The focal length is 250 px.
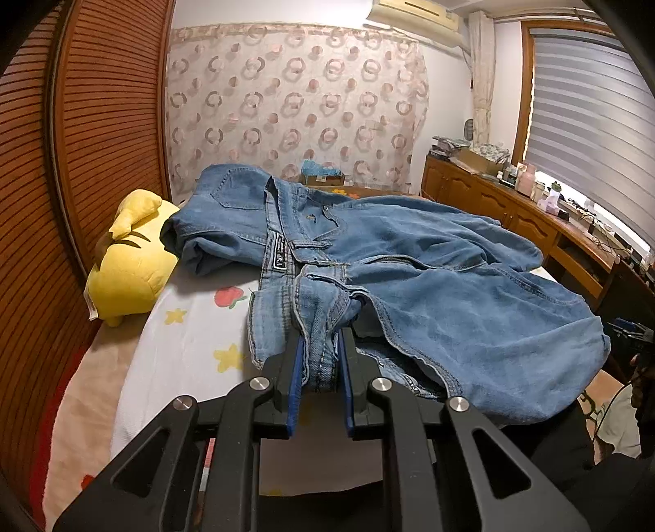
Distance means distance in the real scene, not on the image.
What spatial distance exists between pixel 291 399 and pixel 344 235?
310mm

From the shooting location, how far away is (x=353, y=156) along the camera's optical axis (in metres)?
1.979

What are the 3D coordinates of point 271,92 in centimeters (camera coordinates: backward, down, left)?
(-158.0, -141.3, 38.8)

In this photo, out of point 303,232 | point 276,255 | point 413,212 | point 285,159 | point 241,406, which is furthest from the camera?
point 285,159

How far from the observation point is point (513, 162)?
57.63 inches

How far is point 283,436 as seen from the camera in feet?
0.206

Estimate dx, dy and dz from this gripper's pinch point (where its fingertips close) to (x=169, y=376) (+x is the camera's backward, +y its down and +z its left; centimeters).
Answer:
(-3.2, 4.6, 12.0)

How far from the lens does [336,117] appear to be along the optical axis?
1.780 m

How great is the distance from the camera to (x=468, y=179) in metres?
1.599

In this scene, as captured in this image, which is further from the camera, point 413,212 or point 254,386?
point 413,212

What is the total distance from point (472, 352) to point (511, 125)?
88.07 inches

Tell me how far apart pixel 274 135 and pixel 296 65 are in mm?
635

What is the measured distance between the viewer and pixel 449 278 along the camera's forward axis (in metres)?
0.285

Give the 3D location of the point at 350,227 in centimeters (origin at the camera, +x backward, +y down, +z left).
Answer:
(-38.3, -7.2, -4.4)

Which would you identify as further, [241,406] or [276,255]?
[276,255]

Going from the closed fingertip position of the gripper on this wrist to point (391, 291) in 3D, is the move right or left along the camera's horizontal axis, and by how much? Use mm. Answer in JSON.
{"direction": "right", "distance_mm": 73}

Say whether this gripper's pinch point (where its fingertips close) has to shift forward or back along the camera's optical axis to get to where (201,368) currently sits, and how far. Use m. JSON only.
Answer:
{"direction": "forward", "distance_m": 0.048}

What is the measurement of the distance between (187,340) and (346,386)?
17.4 cm

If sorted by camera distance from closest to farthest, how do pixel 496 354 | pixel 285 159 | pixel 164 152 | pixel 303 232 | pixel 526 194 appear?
1. pixel 496 354
2. pixel 303 232
3. pixel 164 152
4. pixel 526 194
5. pixel 285 159

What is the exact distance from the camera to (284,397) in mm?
70

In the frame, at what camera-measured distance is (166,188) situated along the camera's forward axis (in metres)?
1.026

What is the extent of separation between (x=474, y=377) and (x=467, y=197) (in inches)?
74.62

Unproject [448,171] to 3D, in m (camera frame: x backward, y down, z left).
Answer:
(-1.809, -0.858, -1.055)

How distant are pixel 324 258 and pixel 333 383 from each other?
20.8 cm

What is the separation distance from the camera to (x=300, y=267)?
0.942 feet

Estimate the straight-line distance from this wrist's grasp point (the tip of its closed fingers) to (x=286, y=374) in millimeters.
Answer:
51
